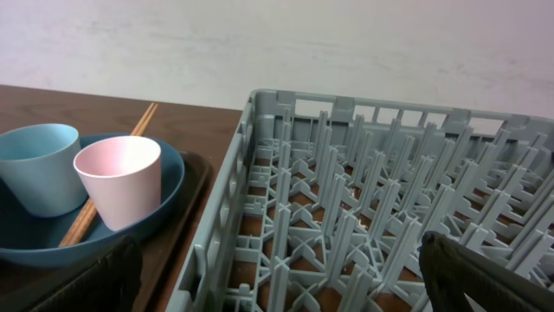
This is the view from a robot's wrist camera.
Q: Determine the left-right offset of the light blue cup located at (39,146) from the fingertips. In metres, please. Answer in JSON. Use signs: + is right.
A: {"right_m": -0.258}
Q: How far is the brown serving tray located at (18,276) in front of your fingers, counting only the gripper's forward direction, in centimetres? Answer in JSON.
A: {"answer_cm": 11.0}
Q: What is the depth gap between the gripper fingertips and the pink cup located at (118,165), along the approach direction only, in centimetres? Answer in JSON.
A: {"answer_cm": 19.9}
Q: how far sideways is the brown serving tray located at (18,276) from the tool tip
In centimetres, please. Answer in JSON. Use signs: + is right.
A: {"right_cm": -23.1}
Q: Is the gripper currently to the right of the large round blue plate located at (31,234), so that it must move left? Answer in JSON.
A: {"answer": true}
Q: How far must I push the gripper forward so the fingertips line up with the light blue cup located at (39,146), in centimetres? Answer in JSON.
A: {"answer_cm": 20.6}
